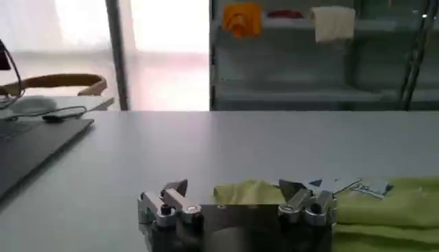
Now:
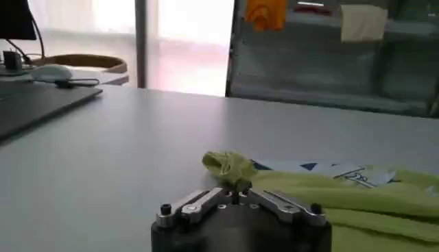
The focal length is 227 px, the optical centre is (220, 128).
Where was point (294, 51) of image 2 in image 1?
[271, 53]
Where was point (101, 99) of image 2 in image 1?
[93, 130]
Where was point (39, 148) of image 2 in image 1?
[46, 197]
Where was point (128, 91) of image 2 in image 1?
[117, 116]
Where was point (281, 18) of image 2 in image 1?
[257, 24]
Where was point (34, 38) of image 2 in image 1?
[8, 68]
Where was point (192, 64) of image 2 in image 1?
[172, 73]
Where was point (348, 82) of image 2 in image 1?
[324, 78]
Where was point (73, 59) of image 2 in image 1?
[49, 80]
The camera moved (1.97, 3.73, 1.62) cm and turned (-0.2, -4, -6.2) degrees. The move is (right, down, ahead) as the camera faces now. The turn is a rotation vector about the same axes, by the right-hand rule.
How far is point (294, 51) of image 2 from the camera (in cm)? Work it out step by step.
In image 1: (271, 53)
Lens distortion: small
With the camera's turn undone = (271, 53) rotated by (0.2, 4, 6.2) degrees = (296, 58)
Parallax in y = 58 - 51 = 7 px, too small to triangulate
Estimated depth ≈ 140.9 cm
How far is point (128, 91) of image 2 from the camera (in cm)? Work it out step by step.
In image 1: (117, 116)
Lens distortion: small
With the camera's turn undone = (117, 116) rotated by (0.2, 4, 6.2) degrees = (137, 106)
Parallax in y = 106 - 91 = 15 px
Pixels from centre = 106 - 128 = -22 px
Depth = (focal length * move down - pixels from centre * move ahead) / parallax = (227 * 3.73 - (-22) * 1.62) / 15 = (846.71 - (-35.64)) / 15 = 882.35 / 15 = 58.8 cm
